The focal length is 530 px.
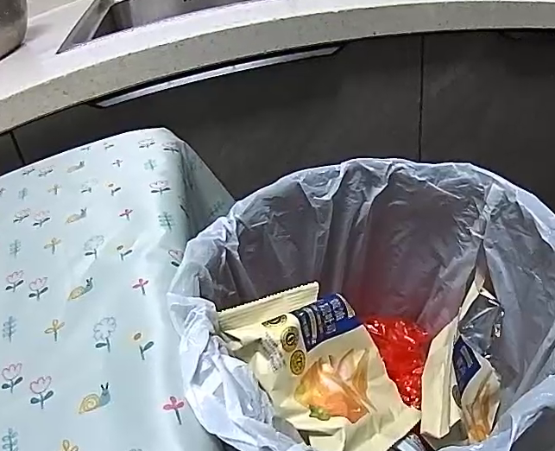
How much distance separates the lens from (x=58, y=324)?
32.3 cm

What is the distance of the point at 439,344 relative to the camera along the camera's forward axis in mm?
340

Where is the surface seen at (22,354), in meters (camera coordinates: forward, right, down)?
(0.308, -0.165, 0.072)

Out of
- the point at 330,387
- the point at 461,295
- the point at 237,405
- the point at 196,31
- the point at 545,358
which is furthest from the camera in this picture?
the point at 196,31

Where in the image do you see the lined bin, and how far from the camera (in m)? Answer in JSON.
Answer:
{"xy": [548, 295], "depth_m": 0.325}

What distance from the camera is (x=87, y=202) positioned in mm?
440

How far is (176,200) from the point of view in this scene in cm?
42.1

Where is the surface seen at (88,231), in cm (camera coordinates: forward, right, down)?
(40.3, -14.8, -0.1)

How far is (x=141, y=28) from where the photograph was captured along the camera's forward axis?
2.151 ft

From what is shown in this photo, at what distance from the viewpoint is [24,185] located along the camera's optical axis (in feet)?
1.65

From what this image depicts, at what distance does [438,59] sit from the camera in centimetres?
65.6

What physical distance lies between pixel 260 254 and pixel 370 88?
0.36 metres

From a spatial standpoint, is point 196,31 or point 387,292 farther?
point 196,31

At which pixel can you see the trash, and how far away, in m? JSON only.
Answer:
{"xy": [341, 381], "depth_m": 0.347}

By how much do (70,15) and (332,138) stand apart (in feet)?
1.89

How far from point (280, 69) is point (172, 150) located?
20.1 centimetres

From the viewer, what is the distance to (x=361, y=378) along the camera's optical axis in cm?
36.1

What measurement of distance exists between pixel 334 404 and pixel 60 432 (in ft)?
0.56

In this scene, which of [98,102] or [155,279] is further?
[98,102]
